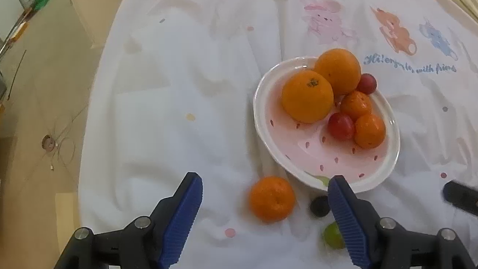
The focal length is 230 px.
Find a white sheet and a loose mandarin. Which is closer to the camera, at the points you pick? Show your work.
White sheet: at (207, 67), depth ≈ 27.7 cm
Loose mandarin: at (272, 198), depth ≈ 19.8 cm
Depths: 19.8 < 27.7
Answer: loose mandarin
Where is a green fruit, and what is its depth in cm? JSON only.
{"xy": [331, 234], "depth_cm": 19.8}
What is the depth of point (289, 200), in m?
0.20
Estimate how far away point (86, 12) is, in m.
0.58
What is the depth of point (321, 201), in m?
0.22
